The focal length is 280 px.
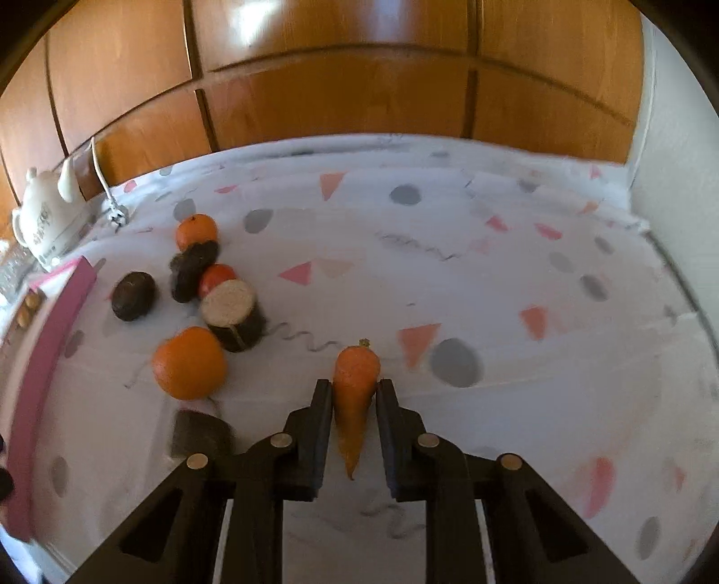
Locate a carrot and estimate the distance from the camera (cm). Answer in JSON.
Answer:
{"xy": [354, 382], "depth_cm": 11.3}

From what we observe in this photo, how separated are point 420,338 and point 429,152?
0.949ft

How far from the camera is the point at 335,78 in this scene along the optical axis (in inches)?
10.66

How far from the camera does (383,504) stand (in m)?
0.097

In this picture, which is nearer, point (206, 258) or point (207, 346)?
point (207, 346)

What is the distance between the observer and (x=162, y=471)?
0.330 ft

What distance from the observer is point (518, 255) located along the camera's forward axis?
196 mm

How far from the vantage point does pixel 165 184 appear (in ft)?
1.081

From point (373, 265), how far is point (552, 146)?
41.1 centimetres

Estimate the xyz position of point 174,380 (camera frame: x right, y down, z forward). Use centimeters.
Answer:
(-8.7, 3.3, 11.1)

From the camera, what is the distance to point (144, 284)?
0.165m

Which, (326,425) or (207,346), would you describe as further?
(207,346)

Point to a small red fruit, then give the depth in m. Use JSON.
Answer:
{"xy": [215, 276], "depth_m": 0.160}

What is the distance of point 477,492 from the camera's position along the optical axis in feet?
0.206

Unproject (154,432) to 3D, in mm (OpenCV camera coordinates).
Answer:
(-111, 67, 114)

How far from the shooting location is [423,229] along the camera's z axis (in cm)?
21.6

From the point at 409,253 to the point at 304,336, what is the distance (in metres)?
0.099

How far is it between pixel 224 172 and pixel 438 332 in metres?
0.342

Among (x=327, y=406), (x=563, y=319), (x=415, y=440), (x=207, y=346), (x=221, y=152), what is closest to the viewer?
(x=415, y=440)
